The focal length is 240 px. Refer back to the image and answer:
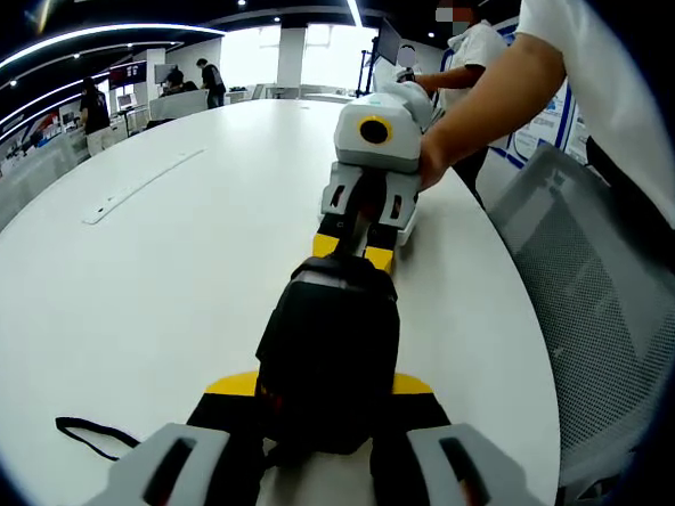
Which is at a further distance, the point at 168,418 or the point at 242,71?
the point at 242,71

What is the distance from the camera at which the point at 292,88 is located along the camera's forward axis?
4.634 m

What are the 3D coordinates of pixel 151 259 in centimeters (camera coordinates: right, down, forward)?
(-17.7, 0.4, 17.9)

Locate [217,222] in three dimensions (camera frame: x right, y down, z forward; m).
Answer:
(-0.129, -0.034, 0.236)

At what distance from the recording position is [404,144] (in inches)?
7.00

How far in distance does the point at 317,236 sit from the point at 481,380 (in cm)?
17.1

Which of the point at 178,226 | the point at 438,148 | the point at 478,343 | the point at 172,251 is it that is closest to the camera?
the point at 478,343

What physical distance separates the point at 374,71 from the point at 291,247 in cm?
240.1

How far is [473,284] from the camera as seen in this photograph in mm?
217

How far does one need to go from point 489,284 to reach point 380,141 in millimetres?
183

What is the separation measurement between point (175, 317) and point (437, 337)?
19.7 centimetres

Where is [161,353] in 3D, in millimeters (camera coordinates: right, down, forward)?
(-117, 66, 118)

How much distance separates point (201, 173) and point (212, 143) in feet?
0.704

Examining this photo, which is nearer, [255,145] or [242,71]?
[255,145]

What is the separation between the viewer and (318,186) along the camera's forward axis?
32.9cm

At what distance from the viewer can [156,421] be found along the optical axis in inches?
3.29

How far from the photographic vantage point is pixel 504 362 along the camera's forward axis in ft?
0.485

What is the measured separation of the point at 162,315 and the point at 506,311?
30.6cm

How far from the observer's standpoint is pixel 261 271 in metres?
0.191

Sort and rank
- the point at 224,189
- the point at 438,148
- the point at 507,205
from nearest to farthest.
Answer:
1. the point at 438,148
2. the point at 224,189
3. the point at 507,205

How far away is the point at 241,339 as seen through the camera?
14.2 cm

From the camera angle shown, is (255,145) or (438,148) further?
(255,145)

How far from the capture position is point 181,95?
1.282m
